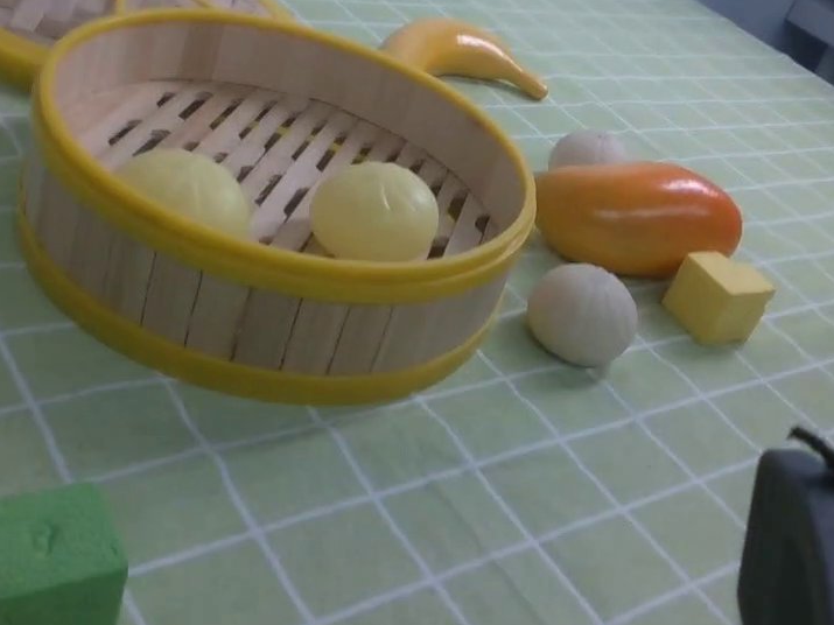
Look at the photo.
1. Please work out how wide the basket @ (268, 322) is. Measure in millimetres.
Around 194 mm, I'd say.
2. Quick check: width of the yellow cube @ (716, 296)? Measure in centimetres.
Best guess: 5.0 cm.
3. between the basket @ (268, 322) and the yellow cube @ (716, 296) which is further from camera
The yellow cube is further away.
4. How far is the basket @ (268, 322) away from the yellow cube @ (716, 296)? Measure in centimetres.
The distance is about 25.0 cm.
